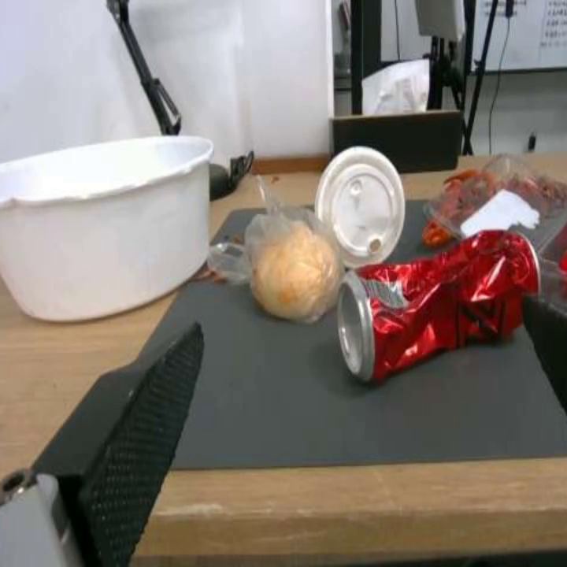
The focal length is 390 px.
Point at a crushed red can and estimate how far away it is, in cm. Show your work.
Location: (402, 312)
Endpoints: (339, 334), (538, 274)
Apparent span = √((538 − 339)² + (334 − 274)²) = 208 px
True span ≈ 13.9 cm
Depth = focal length × true span ÷ apparent span = 390 × 13.9 ÷ 208 = 26.1 cm
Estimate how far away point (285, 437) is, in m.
0.226
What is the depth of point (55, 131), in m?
0.749
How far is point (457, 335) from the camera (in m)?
0.272
